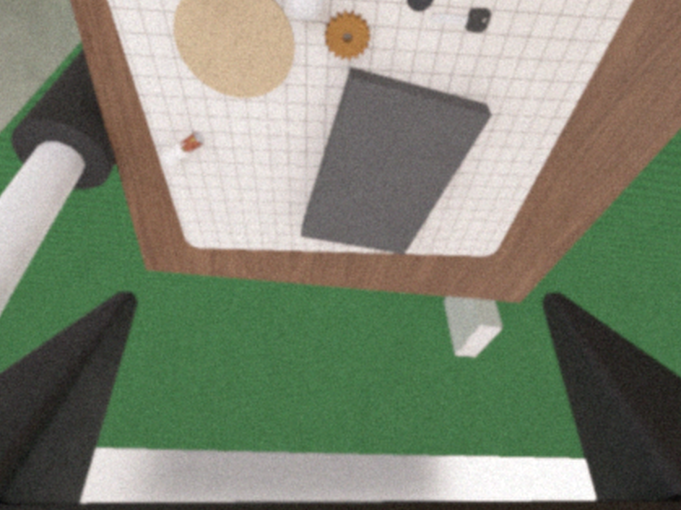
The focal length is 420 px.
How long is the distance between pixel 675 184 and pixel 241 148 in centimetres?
175.6

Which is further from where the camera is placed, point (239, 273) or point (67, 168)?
point (239, 273)

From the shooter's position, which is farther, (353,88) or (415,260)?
(415,260)

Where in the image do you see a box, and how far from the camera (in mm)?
[389, 161], 436 mm

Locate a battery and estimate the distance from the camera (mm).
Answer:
[182, 148], 431 mm

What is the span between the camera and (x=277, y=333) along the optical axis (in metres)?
2.388

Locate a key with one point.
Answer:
(467, 20)

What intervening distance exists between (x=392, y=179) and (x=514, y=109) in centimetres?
14.1

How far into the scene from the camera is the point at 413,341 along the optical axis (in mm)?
2494

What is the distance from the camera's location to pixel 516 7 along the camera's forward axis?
33.9 centimetres

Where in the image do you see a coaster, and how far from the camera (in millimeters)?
[234,36], 352 millimeters

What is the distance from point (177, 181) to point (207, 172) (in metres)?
0.038

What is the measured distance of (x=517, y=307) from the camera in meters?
2.213

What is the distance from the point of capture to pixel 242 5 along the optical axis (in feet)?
1.093

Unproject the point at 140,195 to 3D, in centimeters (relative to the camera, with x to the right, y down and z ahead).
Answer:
(-23.8, -7.1, 50.0)

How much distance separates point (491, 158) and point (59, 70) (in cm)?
126.8

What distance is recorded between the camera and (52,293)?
2039 mm

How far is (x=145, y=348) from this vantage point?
249.8cm

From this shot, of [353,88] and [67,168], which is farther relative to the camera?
[67,168]

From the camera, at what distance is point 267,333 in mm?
2386

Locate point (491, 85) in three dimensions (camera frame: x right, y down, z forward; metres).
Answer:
(0.145, -0.163, 0.394)

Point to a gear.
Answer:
(342, 28)
